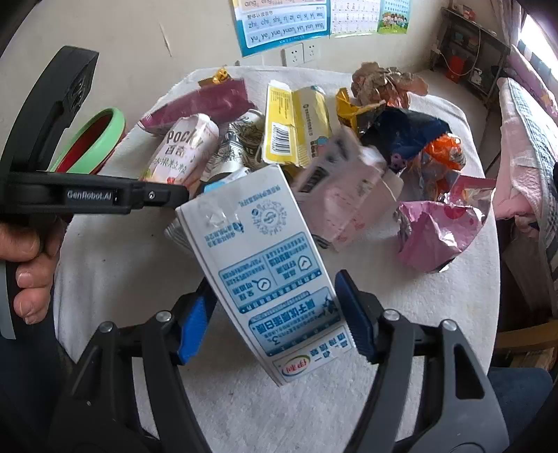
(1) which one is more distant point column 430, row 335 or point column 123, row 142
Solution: point column 123, row 142
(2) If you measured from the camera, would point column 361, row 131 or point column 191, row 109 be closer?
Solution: point column 361, row 131
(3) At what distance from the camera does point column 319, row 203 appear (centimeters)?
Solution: 13.2 centimeters
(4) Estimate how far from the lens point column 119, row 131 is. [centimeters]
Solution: 26.3 centimeters
